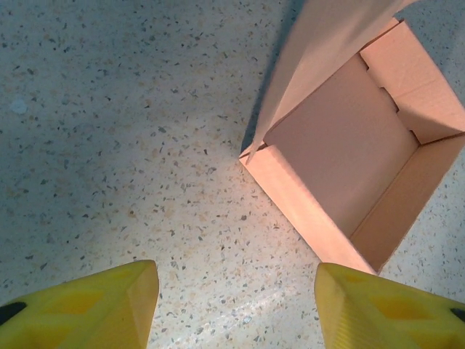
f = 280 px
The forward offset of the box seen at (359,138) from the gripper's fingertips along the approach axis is 5.8 inches.
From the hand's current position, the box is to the right.
